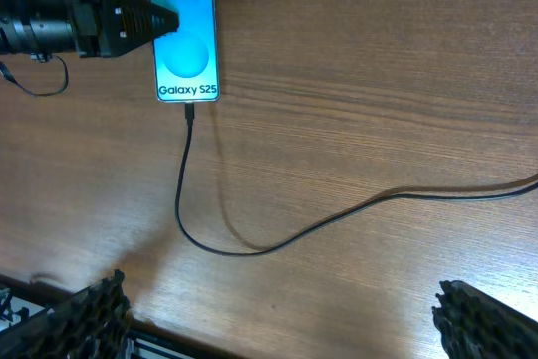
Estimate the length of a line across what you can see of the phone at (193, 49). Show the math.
Physical size ≈ 7.2 cm
Edge pixels: (154, 52), (217, 48)
Apparent size = sqrt((217 - 154)^2 + (52 - 48)^2) = 63 px
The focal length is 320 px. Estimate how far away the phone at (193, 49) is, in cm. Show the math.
Distance from the camera = focal length * physical size / apparent size = 320 * 7.2 / 63 = 36.6 cm
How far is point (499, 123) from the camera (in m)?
0.297
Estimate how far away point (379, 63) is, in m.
0.324
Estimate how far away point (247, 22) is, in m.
0.363
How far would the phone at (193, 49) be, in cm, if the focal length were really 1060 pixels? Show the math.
Distance from the camera = focal length * physical size / apparent size = 1060 * 7.2 / 63 = 121.1 cm
